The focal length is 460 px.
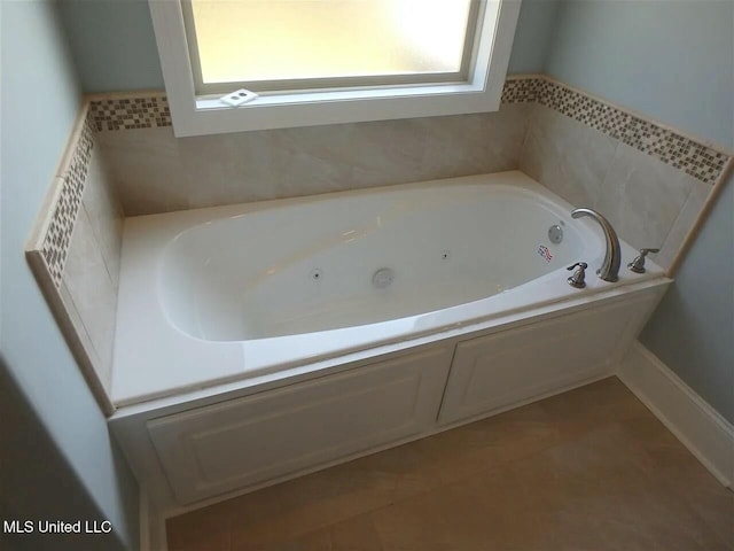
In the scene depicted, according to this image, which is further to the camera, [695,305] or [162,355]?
[695,305]

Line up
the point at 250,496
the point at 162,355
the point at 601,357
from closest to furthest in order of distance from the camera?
the point at 162,355 < the point at 250,496 < the point at 601,357

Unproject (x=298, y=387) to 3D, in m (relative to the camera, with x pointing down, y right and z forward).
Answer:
(0.29, -0.18, 1.19)

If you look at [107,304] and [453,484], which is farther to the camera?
[453,484]

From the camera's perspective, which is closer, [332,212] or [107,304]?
[107,304]

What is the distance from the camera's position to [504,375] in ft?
5.02

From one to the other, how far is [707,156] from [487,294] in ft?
3.06

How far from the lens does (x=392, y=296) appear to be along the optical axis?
1.99 metres

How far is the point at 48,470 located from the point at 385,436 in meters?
0.96

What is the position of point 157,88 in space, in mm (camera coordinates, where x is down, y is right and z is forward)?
(-591, -663, 1460)

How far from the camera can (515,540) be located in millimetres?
1329

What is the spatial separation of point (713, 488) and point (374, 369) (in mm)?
1212

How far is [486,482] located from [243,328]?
0.97 meters

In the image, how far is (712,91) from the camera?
4.41 ft

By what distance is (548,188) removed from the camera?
79.5 inches

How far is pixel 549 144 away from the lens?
196cm

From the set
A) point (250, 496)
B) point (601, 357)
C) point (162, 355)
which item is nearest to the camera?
point (162, 355)

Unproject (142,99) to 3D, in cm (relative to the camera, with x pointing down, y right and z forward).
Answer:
(-55, -71, 145)

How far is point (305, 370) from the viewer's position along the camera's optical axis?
1.17 meters

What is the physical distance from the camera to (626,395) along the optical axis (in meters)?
1.78

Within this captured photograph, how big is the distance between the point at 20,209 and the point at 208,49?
3.32ft

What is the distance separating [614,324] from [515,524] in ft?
2.46

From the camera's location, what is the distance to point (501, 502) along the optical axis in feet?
4.65
